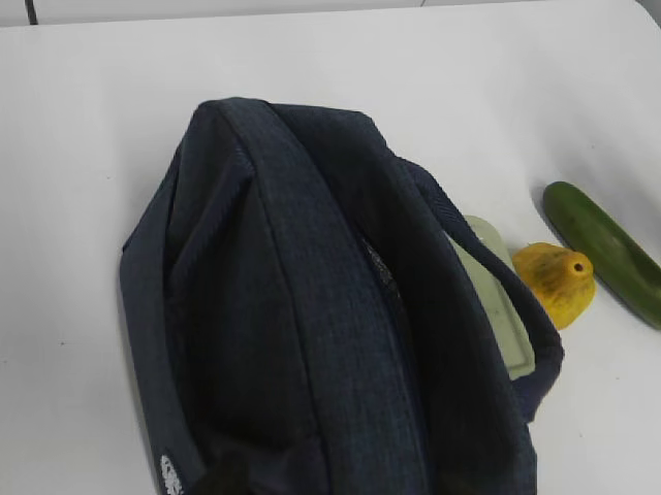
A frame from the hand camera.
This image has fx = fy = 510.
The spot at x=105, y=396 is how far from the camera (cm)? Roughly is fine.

34

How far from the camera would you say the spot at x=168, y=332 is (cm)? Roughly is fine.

30

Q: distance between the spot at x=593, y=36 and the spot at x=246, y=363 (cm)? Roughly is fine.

68

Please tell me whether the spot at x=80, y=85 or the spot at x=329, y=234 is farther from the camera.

spot at x=80, y=85

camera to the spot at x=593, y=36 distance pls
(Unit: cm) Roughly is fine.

69

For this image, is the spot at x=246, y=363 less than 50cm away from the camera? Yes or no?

Yes.

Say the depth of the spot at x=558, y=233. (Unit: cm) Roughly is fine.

52

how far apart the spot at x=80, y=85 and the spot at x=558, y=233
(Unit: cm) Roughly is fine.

47

